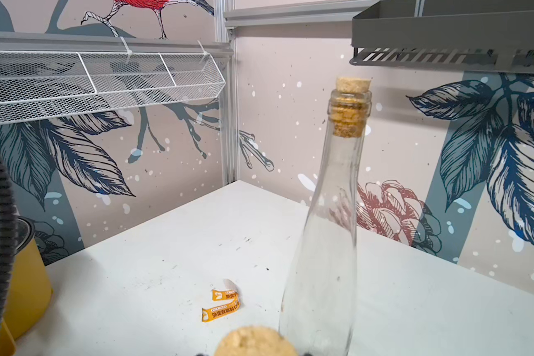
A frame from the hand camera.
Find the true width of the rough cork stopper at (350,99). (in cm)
About 2.7 centimeters.
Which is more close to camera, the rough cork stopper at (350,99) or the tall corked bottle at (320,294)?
The rough cork stopper is nearer.
